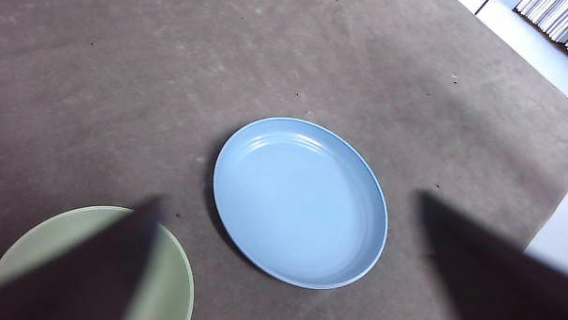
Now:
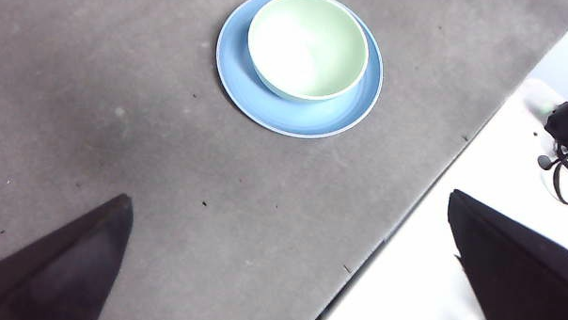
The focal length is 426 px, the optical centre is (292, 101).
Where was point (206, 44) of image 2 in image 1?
[201, 159]
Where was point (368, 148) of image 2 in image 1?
[368, 311]
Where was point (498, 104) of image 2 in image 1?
hidden
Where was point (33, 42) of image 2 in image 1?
[7, 123]
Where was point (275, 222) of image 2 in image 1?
out of view
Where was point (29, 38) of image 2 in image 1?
[4, 117]
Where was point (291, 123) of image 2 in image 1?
[284, 266]
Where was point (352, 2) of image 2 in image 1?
[353, 144]
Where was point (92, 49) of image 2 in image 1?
[73, 142]
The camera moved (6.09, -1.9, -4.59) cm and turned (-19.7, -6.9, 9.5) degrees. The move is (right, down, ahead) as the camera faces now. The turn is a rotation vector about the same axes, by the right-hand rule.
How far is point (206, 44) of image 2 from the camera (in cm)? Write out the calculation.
Same point in image 1: (201, 159)
Lens distortion: small
Without the rotation = (201, 159) rotated by (19.7, 6.9, -9.5) degrees = (252, 22)
Shift in x = 252 - 206 = 46 px
Pixels from centre = 252 - 292 = -40 px
Depth = (focal length * move right - pixels from centre * move ahead) / shift = (426 * 6.09 - (-40) * (-4.59)) / 46 = (2594.34 - 183.6) / 46 = 2410.74 / 46 = 52.4 cm
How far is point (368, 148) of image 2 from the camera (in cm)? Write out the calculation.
Same point in image 1: (368, 311)
Lens distortion: small
Without the rotation = (368, 311) rotated by (19.7, 6.9, -9.5) degrees = (433, 136)
Shift in x = 433 - 368 = 65 px
Pixels from centre = 433 - 292 = 141 px
Depth = (focal length * move right - pixels from centre * move ahead) / shift = (426 * 6.09 - 141 * (-4.59)) / 65 = (2594.34 - (-647.19)) / 65 = 3241.53 / 65 = 49.9 cm
